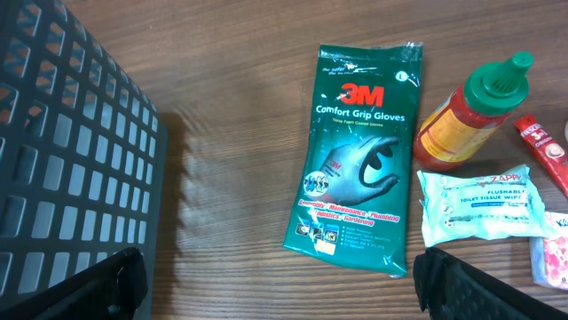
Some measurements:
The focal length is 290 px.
In a sideways sweep starting at the far right edge of the camera view, does the gripper line up with the bottle at column 460, row 125 before or after its current spot? before
If horizontal pixel positions are counted from the image's right edge, is the green ribbed lid's value smaller or larger than the gripper's? smaller
After a horizontal flip of this photo, the gripper would be on which side of the green ribbed lid: right or left? right
